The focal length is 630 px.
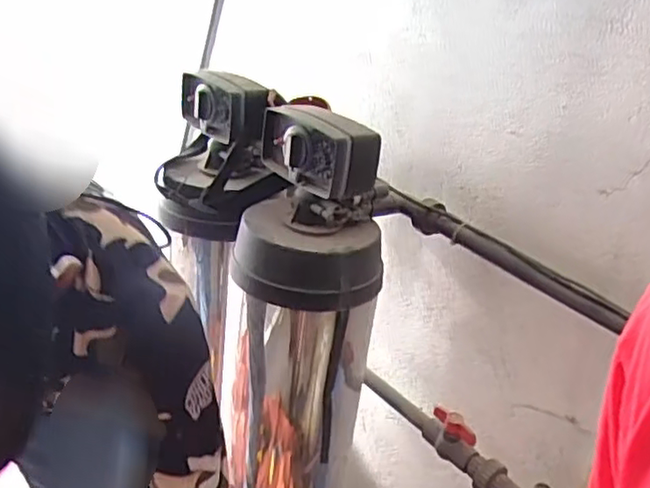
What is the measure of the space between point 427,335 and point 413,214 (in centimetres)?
32.1

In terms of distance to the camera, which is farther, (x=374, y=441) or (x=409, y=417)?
(x=374, y=441)

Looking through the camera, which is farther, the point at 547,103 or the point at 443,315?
the point at 443,315

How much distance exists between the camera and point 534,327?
1.120 m

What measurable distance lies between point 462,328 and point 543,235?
299mm

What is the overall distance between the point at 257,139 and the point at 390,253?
0.432 meters

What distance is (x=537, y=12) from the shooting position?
0.998 m

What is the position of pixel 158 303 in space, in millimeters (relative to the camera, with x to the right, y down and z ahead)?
(-156, 56, 594)

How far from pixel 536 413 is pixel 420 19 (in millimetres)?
737

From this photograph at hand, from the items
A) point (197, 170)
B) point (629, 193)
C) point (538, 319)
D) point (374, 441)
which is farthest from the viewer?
point (374, 441)

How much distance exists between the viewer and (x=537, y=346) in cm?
111.9

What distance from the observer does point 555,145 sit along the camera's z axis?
39.11 inches

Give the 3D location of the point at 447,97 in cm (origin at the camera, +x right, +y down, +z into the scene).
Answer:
(22.5, -26.9, 115.5)

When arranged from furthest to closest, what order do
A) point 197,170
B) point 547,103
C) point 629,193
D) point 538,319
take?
point 197,170 → point 538,319 → point 547,103 → point 629,193

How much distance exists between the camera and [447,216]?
3.575ft

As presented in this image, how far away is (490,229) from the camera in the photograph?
1.139m

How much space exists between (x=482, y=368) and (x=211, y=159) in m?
0.669

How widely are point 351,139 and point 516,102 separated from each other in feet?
1.045

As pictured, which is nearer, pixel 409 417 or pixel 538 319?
pixel 538 319

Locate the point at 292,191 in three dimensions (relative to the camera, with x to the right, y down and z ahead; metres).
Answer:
(-0.061, -0.098, 1.170)

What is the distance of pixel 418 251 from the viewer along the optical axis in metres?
1.337

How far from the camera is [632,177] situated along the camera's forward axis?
2.915 feet

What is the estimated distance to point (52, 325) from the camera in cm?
58.2
